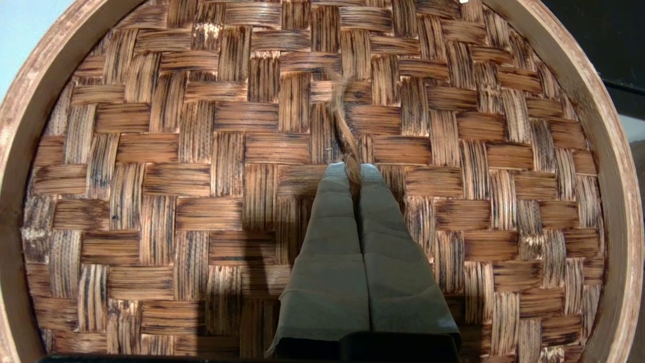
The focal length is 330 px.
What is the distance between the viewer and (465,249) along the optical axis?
13.5cm

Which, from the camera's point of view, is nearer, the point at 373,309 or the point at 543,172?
the point at 373,309

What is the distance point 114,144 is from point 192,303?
0.224 feet

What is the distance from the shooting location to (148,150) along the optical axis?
0.416 feet

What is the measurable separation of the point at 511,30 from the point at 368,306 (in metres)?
0.150

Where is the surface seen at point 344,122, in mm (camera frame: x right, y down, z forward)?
(9, -26, 134)

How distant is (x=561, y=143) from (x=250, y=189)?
142mm

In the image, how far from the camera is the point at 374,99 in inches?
5.38

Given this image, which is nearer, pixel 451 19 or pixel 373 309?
pixel 373 309

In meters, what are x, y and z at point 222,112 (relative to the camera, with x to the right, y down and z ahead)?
(-0.040, -0.030, 0.131)

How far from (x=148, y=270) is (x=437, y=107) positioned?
133mm

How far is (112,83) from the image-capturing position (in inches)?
5.14

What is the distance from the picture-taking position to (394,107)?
13.8cm

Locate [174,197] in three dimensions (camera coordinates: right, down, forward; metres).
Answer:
(-0.057, 0.004, 0.125)

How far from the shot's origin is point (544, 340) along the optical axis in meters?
0.139

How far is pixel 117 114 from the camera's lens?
0.420 ft

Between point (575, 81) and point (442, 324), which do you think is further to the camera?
point (575, 81)

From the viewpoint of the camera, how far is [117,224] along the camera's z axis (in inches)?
4.85

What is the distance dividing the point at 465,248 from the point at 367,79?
0.081 m

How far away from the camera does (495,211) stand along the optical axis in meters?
0.138
